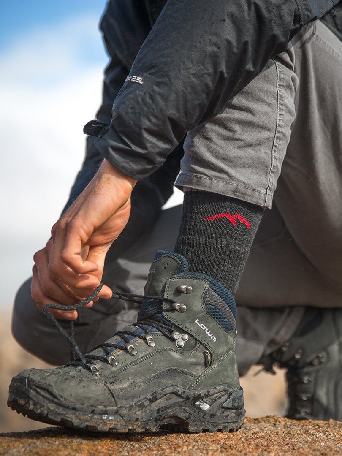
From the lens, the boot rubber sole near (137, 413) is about 845 mm away.
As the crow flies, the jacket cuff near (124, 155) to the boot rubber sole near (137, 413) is 319 mm.
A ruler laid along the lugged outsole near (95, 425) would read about 281 mm.
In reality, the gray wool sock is 110 mm wide.
